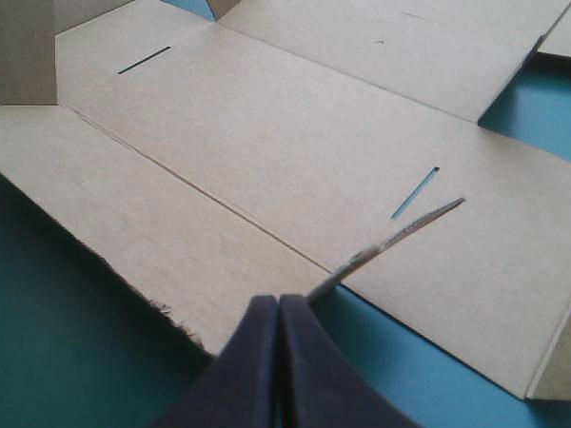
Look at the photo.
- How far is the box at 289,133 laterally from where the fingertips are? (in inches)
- Right 0.5in.
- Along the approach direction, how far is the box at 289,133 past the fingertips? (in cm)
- Approximately 26.8cm.
